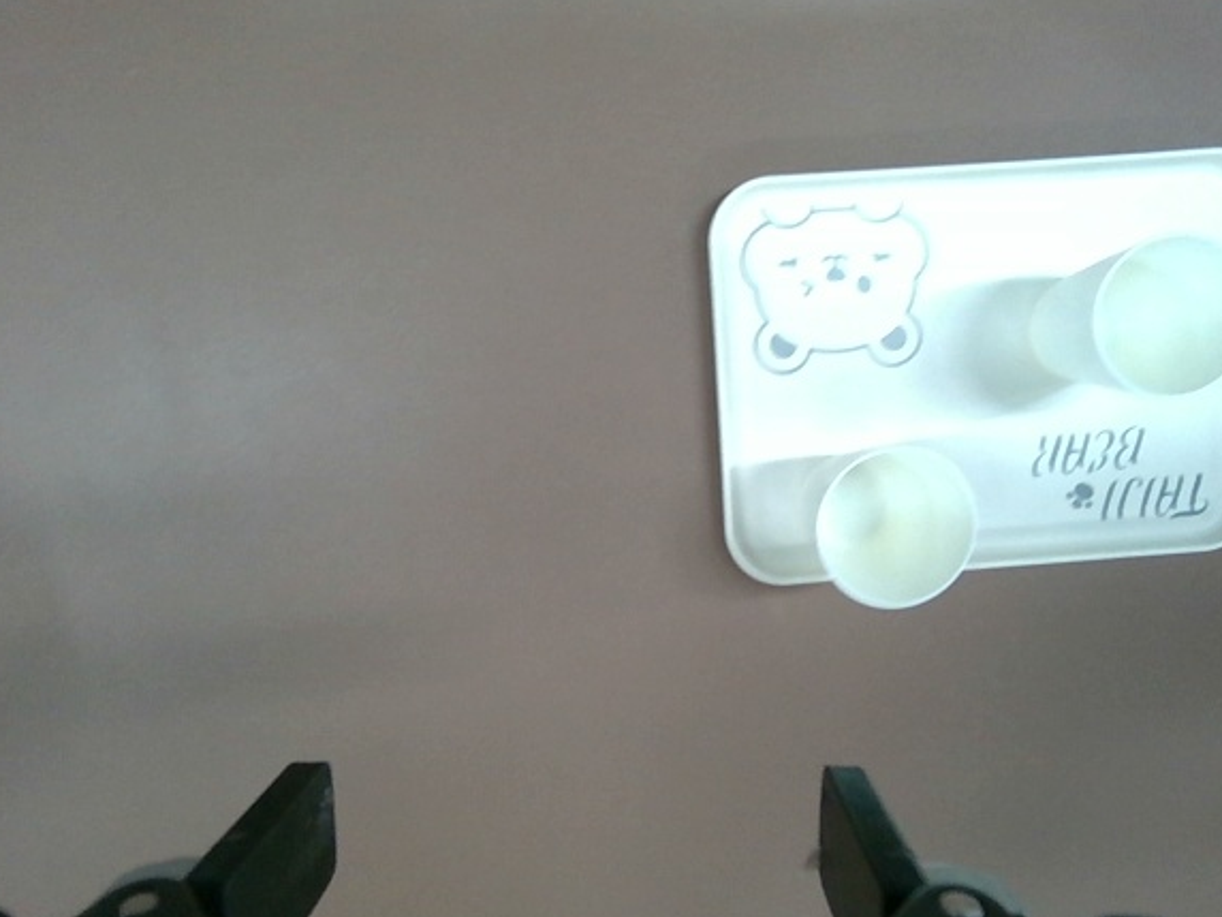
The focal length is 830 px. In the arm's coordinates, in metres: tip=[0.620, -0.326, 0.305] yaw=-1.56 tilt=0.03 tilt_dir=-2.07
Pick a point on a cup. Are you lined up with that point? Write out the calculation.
Cup: at (1156, 317)
Where the gripper would land: (596, 549)
Error right in the picture ≈ 0.295 m
Error up in the picture ≈ 0.122 m
Picture right, in the arm's axes = (cos(yaw), sin(yaw)) = (cos(-1.56), sin(-1.56)) = (0.011, -1.000)
Picture up, in the arm's axes = (-sin(yaw), cos(yaw)) = (1.000, 0.011)
Move = error right · picture right + error up · picture up = 0.295 · (0.011, -1.000) + 0.122 · (1.000, 0.011) = (0.125, -0.294) m
Target = tip + move = (0.620, -0.326) + (0.125, -0.294) = (0.745, -0.620) m
Distance to move = √(0.125² + (-0.294)²) = 0.319 m
Lined up (within 0.02 m)? 0.319 ≥ 0.02, so no
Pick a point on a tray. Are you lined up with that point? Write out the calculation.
Tray: at (909, 349)
Where the gripper would land: (596, 549)
Error right in the picture ≈ 0.176 m
Error up in the picture ≈ 0.109 m
Picture right, in the arm's axes = (cos(yaw), sin(yaw)) = (cos(-1.56), sin(-1.56)) = (0.011, -1.000)
Picture up, in the arm's axes = (-sin(yaw), cos(yaw)) = (1.000, 0.011)
Move = error right · picture right + error up · picture up = 0.176 · (0.011, -1.000) + 0.109 · (1.000, 0.011) = (0.111, -0.175) m
Target = tip + move = (0.620, -0.326) + (0.111, -0.175) = (0.731, -0.501) m
Distance to move = √(0.111² + (-0.175)²) = 0.207 m
Lined up (within 0.02 m)? 0.207 ≥ 0.02, so no
